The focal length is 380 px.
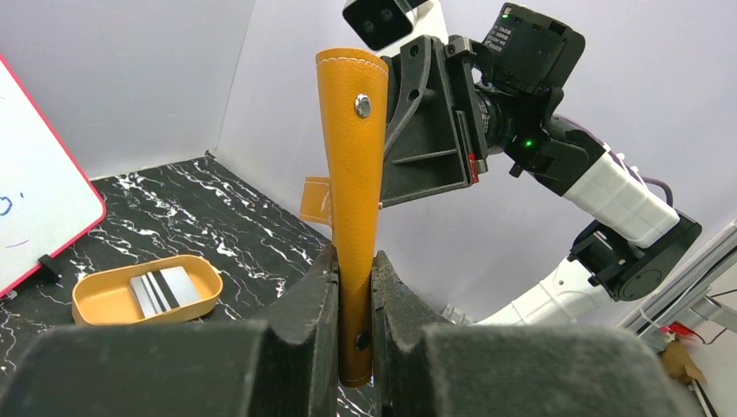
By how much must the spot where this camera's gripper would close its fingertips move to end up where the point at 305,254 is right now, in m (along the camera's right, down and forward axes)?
(-0.119, 0.075, 0.666)

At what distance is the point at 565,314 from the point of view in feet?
1.646

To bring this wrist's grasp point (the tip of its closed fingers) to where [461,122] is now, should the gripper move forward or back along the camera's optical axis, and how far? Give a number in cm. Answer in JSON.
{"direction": "forward", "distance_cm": 9.3}

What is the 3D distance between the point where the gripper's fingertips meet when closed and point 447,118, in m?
0.130

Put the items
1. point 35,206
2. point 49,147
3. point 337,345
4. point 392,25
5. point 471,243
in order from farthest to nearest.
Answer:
point 471,243, point 49,147, point 35,206, point 392,25, point 337,345

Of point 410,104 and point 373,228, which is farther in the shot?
point 410,104

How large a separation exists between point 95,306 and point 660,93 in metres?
0.916

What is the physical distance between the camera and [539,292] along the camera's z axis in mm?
528

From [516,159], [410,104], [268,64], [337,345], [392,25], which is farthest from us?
[268,64]

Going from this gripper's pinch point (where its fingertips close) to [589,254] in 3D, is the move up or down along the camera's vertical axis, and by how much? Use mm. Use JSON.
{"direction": "down", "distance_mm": 39}

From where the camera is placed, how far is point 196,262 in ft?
2.027

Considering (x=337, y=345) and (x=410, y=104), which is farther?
(x=410, y=104)

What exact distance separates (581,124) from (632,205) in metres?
0.312

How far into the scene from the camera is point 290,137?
921mm

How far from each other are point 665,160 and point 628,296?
0.303 m

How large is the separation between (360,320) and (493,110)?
22.9 centimetres

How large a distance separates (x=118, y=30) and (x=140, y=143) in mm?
242

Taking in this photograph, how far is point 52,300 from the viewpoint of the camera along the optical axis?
49.9 cm

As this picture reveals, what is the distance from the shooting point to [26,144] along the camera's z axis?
0.522 m

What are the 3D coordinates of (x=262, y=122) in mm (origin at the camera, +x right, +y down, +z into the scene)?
(-251, -224, 943)

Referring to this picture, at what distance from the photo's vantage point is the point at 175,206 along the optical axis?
765mm

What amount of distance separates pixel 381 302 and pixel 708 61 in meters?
0.755

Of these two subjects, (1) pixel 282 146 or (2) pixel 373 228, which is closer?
(2) pixel 373 228

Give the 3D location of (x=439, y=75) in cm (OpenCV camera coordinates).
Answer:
(4.9, -8.7, 23.8)

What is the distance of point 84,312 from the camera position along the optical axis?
0.498 metres

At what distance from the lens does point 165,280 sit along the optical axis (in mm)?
570

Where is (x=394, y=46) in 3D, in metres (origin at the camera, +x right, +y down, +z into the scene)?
(0.025, -0.128, 0.289)
